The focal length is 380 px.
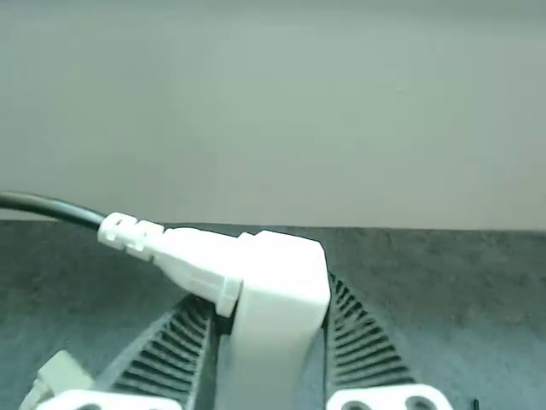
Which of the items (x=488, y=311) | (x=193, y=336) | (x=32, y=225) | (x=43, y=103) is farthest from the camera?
(x=32, y=225)

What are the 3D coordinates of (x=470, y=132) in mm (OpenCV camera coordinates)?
(142, -55, 292)

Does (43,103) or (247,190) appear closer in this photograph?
(43,103)

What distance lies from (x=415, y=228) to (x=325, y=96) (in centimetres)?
17.6

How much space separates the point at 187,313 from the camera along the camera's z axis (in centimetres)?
9.9

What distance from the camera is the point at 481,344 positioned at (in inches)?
12.12

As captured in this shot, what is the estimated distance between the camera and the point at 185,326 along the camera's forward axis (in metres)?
0.10

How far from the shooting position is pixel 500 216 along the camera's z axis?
0.37 metres

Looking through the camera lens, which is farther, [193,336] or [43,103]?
[43,103]

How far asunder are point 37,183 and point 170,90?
170mm

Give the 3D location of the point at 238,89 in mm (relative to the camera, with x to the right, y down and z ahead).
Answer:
(-31, -81, 270)

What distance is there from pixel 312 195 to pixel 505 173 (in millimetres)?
163

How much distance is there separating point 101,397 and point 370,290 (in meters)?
0.28

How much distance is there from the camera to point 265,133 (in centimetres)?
29.9

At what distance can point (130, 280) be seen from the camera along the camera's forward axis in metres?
0.34

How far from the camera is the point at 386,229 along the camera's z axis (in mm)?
376

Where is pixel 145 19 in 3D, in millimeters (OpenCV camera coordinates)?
(-83, -113, 234)

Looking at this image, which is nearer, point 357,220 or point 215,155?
point 215,155

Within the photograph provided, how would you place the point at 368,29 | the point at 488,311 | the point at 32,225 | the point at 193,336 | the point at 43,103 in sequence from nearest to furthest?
the point at 193,336, the point at 368,29, the point at 43,103, the point at 488,311, the point at 32,225

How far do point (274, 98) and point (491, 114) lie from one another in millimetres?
157

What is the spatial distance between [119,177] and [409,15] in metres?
0.26

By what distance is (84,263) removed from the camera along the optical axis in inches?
13.58

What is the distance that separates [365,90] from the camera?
0.27m
